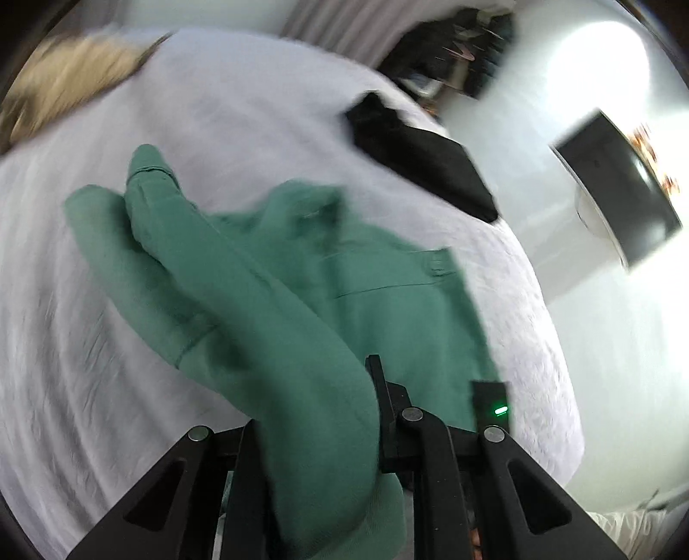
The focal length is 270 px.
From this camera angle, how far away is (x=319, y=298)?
0.28m

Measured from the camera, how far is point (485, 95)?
1.20m

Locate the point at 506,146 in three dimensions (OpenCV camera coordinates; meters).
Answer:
(1.003, -0.902, 1.221)

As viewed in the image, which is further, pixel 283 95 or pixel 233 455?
pixel 283 95

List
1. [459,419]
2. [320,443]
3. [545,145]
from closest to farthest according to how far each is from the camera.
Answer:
[320,443] < [459,419] < [545,145]

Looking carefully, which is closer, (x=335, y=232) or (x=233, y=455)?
(x=233, y=455)

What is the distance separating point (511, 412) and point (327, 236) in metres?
0.42

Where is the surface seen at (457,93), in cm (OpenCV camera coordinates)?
(79.5, -139.8, 134.5)

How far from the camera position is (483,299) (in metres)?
0.44

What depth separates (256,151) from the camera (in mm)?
365

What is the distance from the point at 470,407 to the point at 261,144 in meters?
0.51

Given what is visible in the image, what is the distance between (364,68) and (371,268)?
3.798 feet

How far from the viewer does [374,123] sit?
45.3 cm

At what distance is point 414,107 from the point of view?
0.81 m

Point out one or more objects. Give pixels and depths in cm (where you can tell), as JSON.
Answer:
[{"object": "dark wall screen", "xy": [615, 189]}, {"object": "black garment", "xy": [413, 155], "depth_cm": 46.9}, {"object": "pale bedspread", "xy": [236, 107], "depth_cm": 39.0}]

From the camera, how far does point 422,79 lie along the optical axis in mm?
1182

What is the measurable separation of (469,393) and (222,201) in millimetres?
405

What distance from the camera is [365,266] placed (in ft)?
1.05
